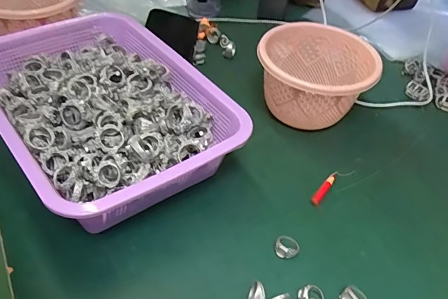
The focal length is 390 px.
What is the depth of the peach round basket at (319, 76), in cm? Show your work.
Edges: (258, 61), (382, 61)
Actual size ≈ 16.3 cm
Apparent size = 382 - 258 = 124 px
Distance = focal length · actual size / apparent size = 390 · 16.3 / 124 = 51.3 cm
